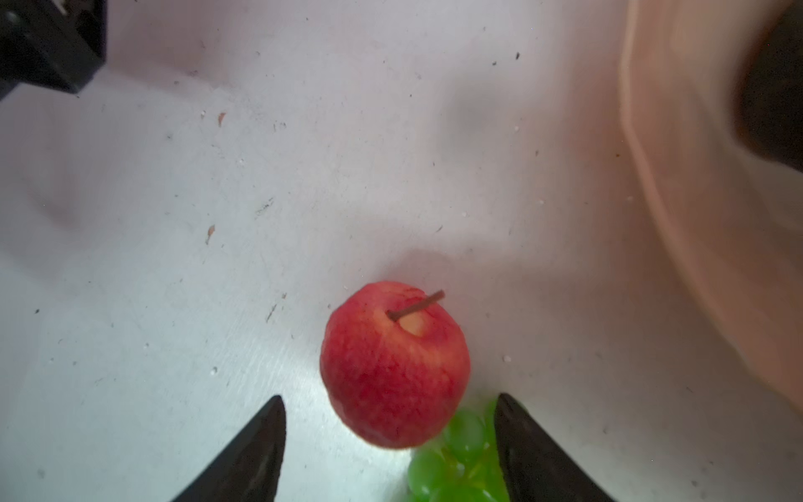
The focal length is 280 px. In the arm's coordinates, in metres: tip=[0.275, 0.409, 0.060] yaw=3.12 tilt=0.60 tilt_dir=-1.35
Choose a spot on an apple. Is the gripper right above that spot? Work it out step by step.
Apple: at (393, 369)
Going straight down, the gripper lands at: (387, 409)
Gap right in the image ≈ 0.004 m
Gap up in the image ≈ 0.014 m
Image right, in the arm's axes = (cos(yaw), sin(yaw)) = (cos(3.12), sin(3.12)) = (-1.000, 0.022)
Image up, in the arm's axes = (-sin(yaw), cos(yaw)) = (-0.022, -1.000)
Move = gap right × image right + gap up × image up = 0.004 × (-1.000, 0.022) + 0.014 × (-0.022, -1.000) = (-0.004, -0.014) m
Target = tip + move = (0.275, 0.409) + (-0.004, -0.014) = (0.271, 0.395) m
Distance to move = √((-0.004)² + (-0.014)²) = 0.015 m
Lined up (within 0.02 m)? 0.015 < 0.02, so yes
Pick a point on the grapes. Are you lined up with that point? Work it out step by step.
Grapes: at (456, 460)
Going straight down, the gripper lands at: (387, 409)
Gap right in the image ≈ 0.025 m
Gap up in the image ≈ -0.030 m
Image right, in the arm's axes = (cos(yaw), sin(yaw)) = (cos(3.12), sin(3.12)) = (-1.000, 0.022)
Image up, in the arm's axes = (-sin(yaw), cos(yaw)) = (-0.022, -1.000)
Move = gap right × image right + gap up × image up = 0.025 × (-1.000, 0.022) + (-0.030) × (-0.022, -1.000) = (-0.024, 0.031) m
Target = tip + move = (0.275, 0.409) + (-0.024, 0.031) = (0.251, 0.440) m
Distance to move = √((-0.024)² + 0.031²) = 0.039 m
Lined up (within 0.02 m)? 0.039 ≥ 0.02, so no
